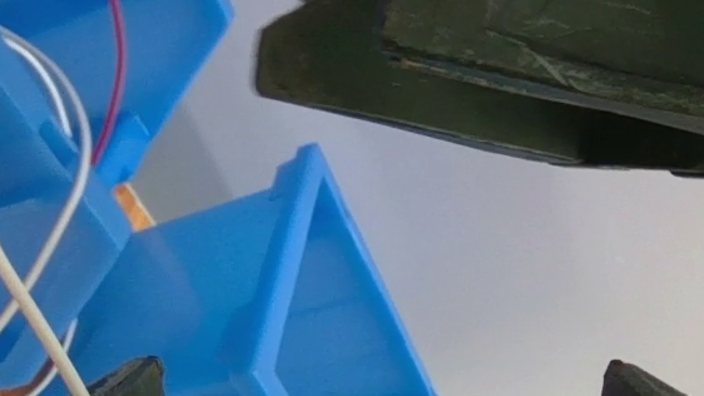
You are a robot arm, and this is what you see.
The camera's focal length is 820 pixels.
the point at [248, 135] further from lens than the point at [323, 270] yes
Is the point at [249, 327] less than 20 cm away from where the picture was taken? no
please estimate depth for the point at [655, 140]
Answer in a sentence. Looking through the camera, the point at [655, 140] is about 16.7 cm away.
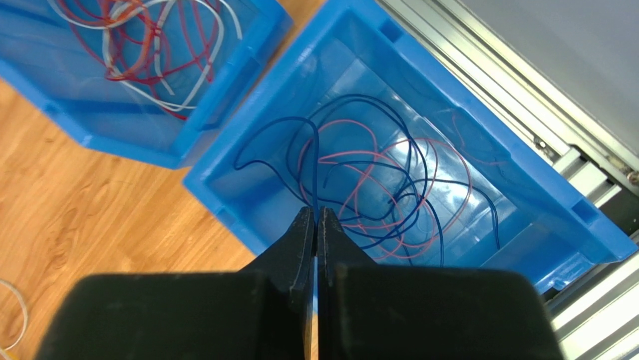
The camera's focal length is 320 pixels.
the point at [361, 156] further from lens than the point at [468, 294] yes
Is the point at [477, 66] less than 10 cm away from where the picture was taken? no
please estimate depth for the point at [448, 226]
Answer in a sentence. Looking through the camera, the point at [448, 226] is about 28.5 cm away.
